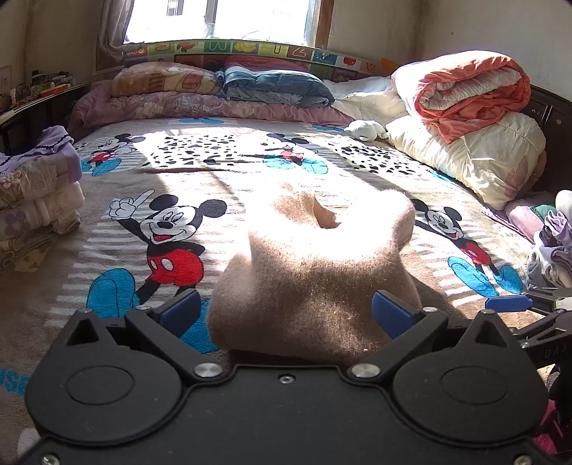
The 3D distance between the bed at (x=250, y=157) and the nearby tan garment at (x=315, y=279) comes to 0.580 m.
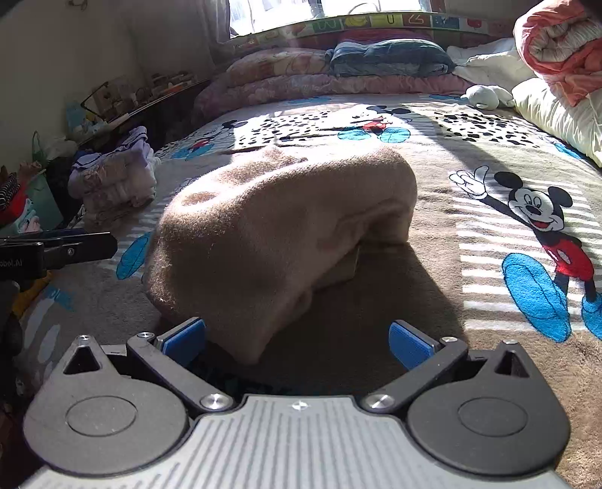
The 3D distance between the point at (x=320, y=190) and the nearby tan garment at (x=271, y=240) comes to 0.066 m.
